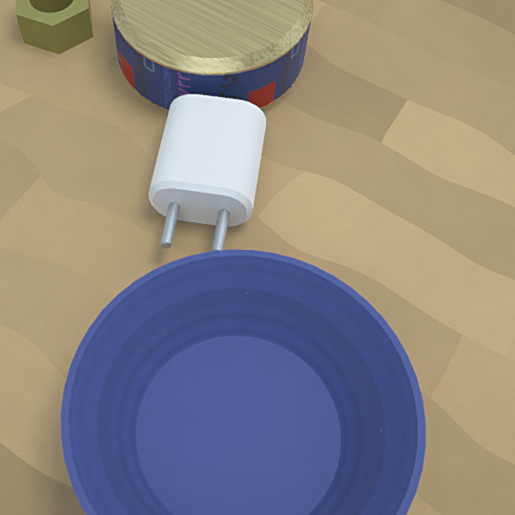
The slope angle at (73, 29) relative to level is 90 degrees.
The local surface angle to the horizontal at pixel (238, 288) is 55 degrees.
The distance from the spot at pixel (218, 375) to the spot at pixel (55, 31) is 17 cm.
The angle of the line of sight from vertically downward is 30 degrees.
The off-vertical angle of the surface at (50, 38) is 0 degrees.
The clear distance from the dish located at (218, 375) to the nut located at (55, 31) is 14 cm.
